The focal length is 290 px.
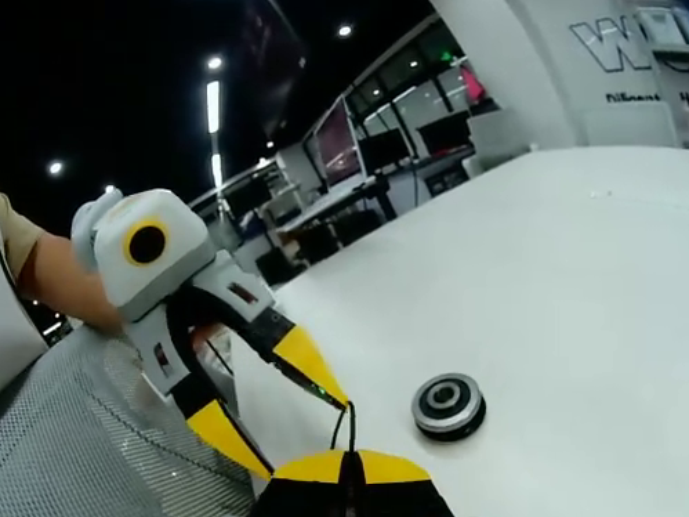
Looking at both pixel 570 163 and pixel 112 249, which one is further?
pixel 570 163

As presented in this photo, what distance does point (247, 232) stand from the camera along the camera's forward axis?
3.587 meters

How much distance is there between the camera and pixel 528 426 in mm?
116

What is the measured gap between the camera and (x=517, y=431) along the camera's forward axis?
11.7cm

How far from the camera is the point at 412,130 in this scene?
341.4 centimetres

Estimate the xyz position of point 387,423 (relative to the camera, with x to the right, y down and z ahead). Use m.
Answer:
(0.028, 0.107, 0.168)

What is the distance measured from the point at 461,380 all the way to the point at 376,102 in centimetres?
409.6

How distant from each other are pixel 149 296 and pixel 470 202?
575 mm

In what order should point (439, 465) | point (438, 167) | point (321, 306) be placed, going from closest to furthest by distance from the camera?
point (439, 465) < point (321, 306) < point (438, 167)

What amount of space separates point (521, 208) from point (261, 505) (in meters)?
0.500

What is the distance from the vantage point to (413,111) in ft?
10.674

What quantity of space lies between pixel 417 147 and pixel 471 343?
369.5 centimetres

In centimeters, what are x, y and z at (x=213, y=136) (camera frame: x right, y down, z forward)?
(-167.1, -162.9, 327.3)

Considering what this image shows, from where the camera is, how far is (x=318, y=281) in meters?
0.516

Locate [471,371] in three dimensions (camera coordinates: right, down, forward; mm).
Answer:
(89, 76, 177)

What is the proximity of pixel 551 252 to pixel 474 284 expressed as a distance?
10.0cm

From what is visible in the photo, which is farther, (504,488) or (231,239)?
(231,239)

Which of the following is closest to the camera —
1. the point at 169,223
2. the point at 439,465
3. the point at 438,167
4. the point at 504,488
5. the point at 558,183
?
the point at 504,488

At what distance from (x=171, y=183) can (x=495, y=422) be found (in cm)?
465.7

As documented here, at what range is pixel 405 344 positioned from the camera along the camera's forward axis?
0.241 m

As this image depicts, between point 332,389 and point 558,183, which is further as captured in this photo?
point 558,183

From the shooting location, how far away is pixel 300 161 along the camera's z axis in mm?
4449

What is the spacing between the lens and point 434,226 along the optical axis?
1.695 ft
